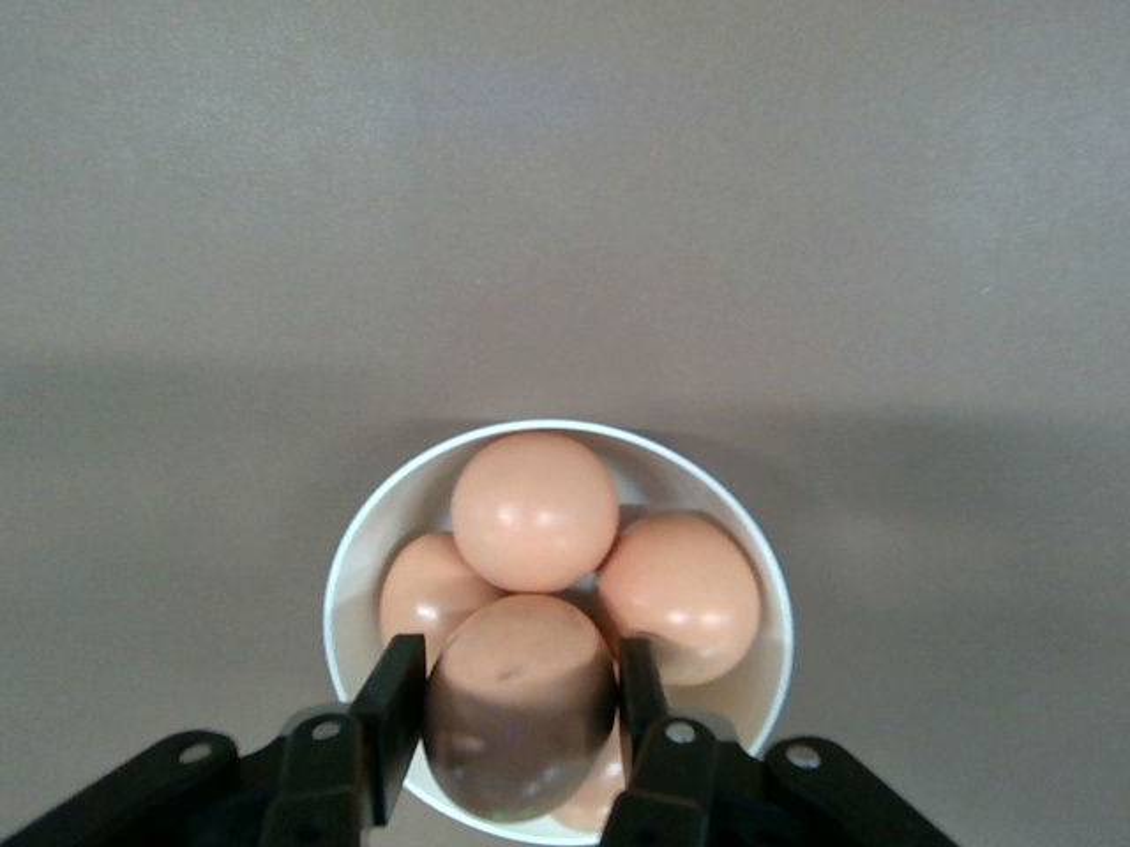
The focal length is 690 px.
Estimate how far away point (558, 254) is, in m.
0.197
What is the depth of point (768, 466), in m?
0.207
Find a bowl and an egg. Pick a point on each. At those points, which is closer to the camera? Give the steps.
Bowl: pixel (657, 480), depth ≈ 18.3 cm
Egg: pixel (535, 510), depth ≈ 15.8 cm
Compare the depths: 15.8 < 18.3
Closer: egg
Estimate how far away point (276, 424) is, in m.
0.213
